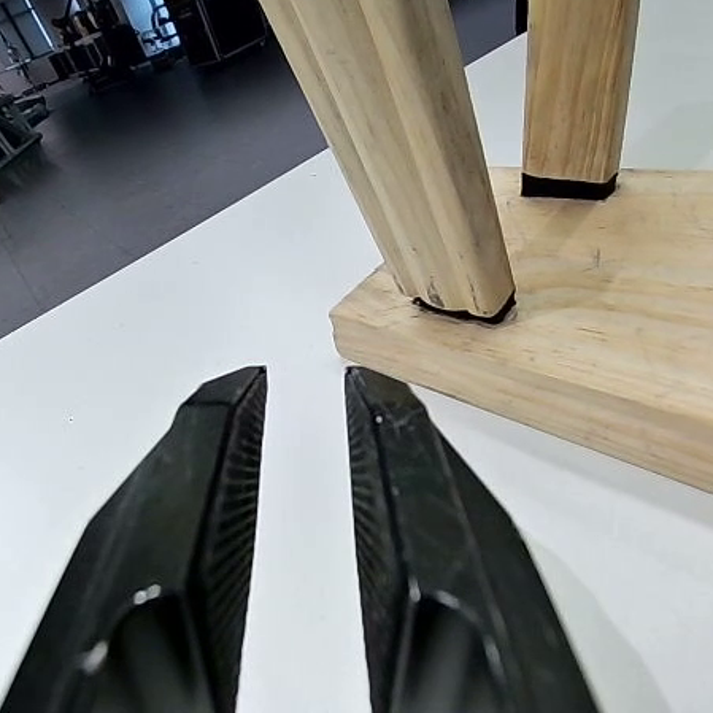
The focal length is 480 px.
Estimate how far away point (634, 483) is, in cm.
14.4
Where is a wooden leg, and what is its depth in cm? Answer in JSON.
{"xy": [364, 26], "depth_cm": 11.8}
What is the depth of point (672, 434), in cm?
13.0
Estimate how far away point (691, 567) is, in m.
0.124
